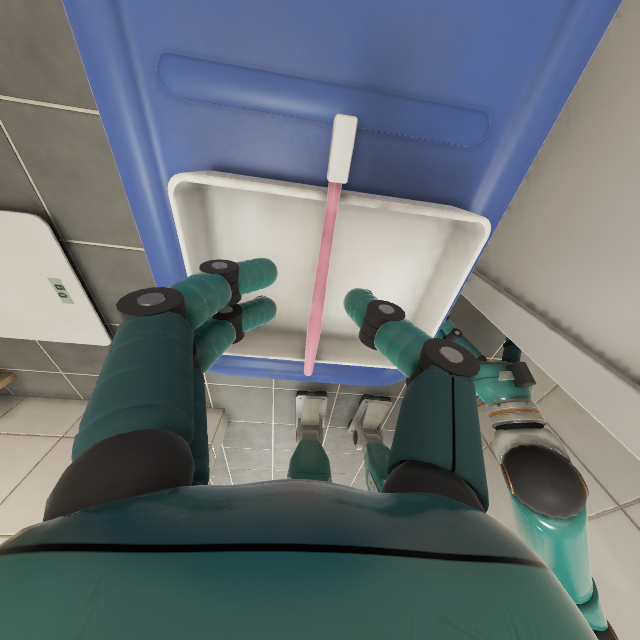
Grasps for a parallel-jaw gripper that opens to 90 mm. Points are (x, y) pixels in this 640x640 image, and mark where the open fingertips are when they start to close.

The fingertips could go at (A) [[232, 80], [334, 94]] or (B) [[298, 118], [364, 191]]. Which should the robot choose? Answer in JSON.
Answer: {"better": "B", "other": "slips"}

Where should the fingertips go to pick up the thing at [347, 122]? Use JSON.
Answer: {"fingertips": [[308, 149], [365, 159]]}

